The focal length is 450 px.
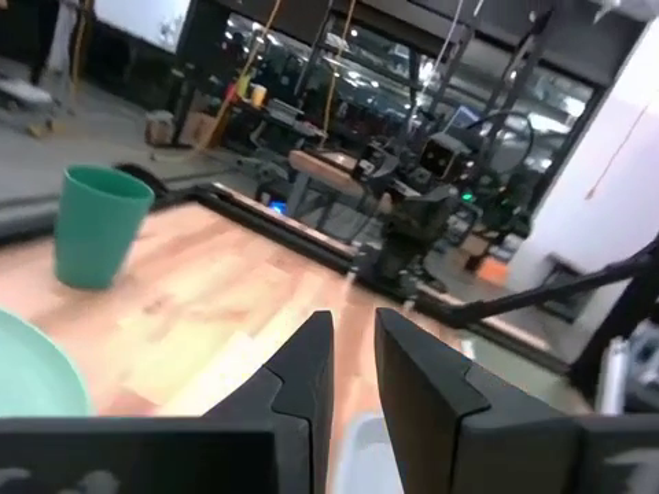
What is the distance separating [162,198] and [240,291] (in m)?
0.249

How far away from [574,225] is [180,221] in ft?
15.294

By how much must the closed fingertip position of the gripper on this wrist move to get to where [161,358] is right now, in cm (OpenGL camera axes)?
(-15.1, -7.6, -26.5)

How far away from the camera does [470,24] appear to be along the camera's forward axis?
4.584 m

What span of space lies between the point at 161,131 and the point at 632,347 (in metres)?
4.753

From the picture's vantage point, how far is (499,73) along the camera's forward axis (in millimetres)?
4666

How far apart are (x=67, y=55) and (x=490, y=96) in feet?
14.440

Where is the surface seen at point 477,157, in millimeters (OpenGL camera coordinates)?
(202, 123, -619)

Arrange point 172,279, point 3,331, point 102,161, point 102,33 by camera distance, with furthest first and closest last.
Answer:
1. point 102,33
2. point 102,161
3. point 172,279
4. point 3,331

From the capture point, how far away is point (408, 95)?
4772 mm

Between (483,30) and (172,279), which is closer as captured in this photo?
(172,279)

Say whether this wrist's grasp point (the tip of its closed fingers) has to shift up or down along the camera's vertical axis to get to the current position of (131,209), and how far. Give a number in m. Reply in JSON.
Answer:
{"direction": "up", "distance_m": 0.054}

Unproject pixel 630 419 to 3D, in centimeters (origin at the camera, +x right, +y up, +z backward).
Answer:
(2.4, -1.4, -3.6)

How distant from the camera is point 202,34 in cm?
433.5

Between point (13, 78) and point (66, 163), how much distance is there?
136.8 cm

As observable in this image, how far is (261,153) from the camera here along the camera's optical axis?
4854 millimetres

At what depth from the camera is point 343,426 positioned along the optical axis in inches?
15.86

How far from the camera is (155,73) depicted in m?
4.855

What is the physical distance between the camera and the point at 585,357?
0.751 meters

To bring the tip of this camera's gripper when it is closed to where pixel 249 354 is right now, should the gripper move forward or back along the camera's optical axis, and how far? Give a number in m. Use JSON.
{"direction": "forward", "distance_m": 0.329}

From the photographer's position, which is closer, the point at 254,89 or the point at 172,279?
the point at 172,279

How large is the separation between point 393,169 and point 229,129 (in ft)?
15.339

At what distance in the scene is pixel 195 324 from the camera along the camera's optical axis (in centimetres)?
44.6

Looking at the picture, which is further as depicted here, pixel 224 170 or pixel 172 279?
pixel 224 170

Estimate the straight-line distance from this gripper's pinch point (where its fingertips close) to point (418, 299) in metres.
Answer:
0.678

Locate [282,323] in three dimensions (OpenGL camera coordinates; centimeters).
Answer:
(-5.7, -9.1, -52.9)

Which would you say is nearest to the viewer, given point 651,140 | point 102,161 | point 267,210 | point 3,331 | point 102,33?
point 3,331
